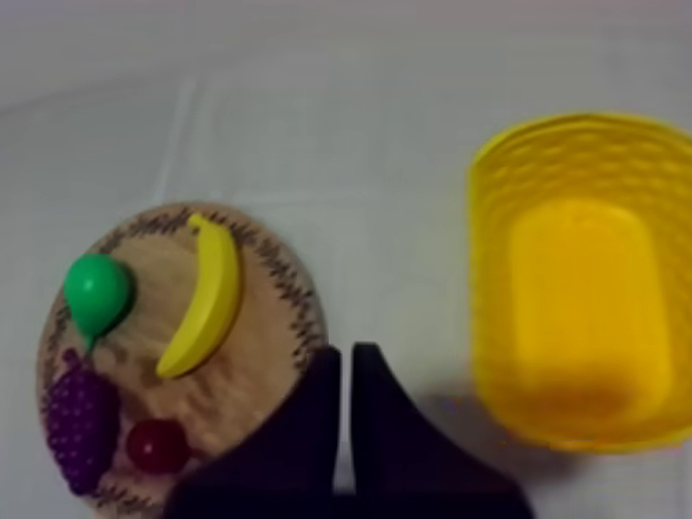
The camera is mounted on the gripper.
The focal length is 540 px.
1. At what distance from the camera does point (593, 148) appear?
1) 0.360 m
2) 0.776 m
1) 0.360 m
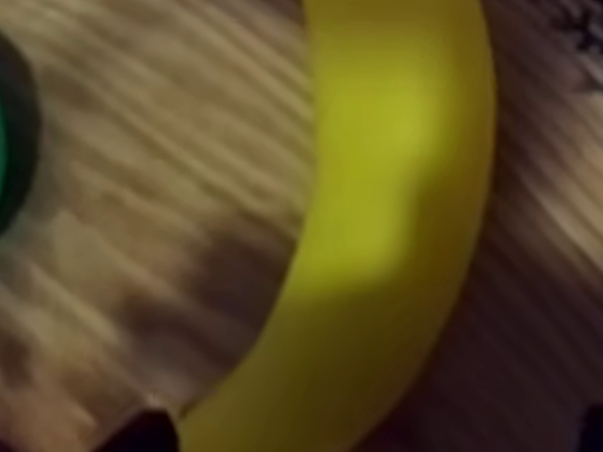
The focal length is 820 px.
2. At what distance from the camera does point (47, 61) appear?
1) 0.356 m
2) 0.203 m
2) 0.203 m
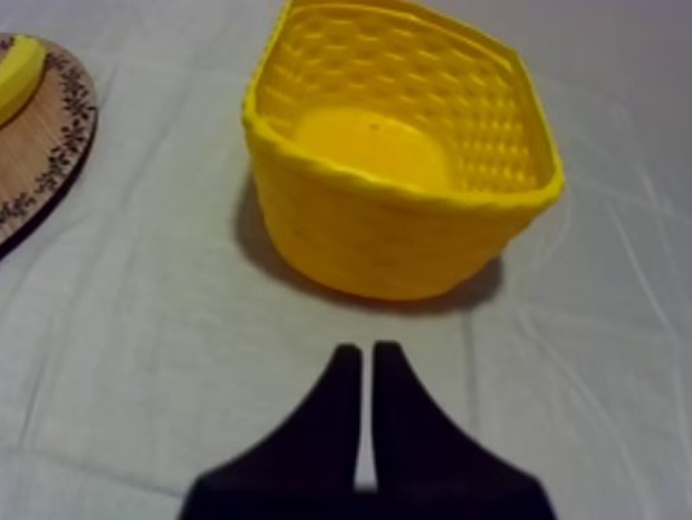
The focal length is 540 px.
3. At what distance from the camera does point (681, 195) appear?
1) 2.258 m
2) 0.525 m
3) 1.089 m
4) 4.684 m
2) 0.525 m
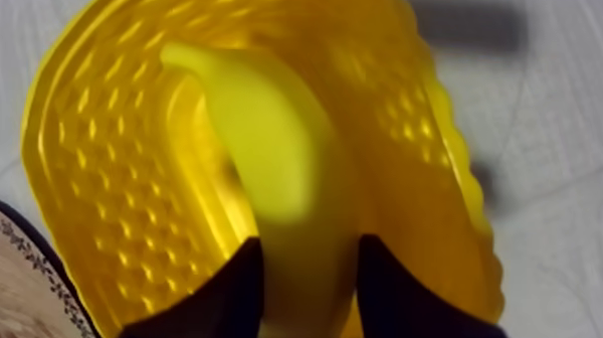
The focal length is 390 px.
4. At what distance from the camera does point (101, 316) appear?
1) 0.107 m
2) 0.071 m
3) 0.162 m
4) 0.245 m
3) 0.162 m
